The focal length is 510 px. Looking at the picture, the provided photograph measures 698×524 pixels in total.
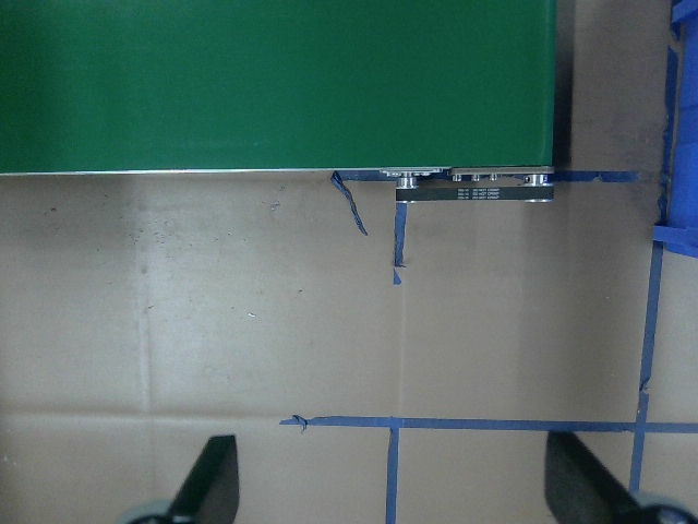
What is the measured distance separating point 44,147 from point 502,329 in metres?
0.427

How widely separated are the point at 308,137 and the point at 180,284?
0.200 m

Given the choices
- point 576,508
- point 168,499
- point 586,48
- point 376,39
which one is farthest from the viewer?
point 168,499

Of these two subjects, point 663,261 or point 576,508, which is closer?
point 576,508

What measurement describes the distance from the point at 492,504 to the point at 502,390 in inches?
4.73

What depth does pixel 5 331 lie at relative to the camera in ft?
1.641

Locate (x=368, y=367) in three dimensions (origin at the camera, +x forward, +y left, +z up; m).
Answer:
(0.493, -0.016, -0.102)

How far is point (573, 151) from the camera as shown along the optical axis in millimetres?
460

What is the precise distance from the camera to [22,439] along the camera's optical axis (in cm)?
51.5

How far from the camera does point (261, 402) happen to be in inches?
19.75

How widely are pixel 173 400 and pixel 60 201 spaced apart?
220mm

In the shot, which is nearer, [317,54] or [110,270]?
[317,54]

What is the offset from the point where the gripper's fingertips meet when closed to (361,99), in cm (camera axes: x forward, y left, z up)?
(23.2, 0.4, 18.3)

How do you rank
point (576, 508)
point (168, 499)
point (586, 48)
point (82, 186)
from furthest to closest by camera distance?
1. point (168, 499)
2. point (82, 186)
3. point (586, 48)
4. point (576, 508)

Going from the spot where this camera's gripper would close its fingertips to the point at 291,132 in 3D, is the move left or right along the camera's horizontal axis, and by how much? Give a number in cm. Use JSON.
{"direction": "left", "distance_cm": 5.8}

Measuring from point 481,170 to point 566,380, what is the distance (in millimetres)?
234

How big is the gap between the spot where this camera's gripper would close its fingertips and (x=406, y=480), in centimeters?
38.5

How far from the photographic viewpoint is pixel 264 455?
509mm

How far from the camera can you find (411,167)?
1.294 feet

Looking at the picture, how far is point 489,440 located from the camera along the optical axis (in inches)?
19.62

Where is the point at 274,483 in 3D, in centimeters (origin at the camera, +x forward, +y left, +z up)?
(51.2, 7.8, -22.3)

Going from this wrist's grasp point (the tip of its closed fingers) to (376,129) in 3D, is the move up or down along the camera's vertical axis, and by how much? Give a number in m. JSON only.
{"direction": "up", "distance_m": 0.160}

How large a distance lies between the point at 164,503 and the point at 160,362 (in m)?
0.151

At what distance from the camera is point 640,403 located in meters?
0.489

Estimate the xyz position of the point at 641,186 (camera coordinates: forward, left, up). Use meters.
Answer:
(0.462, -0.265, 0.069)

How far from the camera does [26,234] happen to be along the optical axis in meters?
0.486

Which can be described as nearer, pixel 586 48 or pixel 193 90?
pixel 193 90
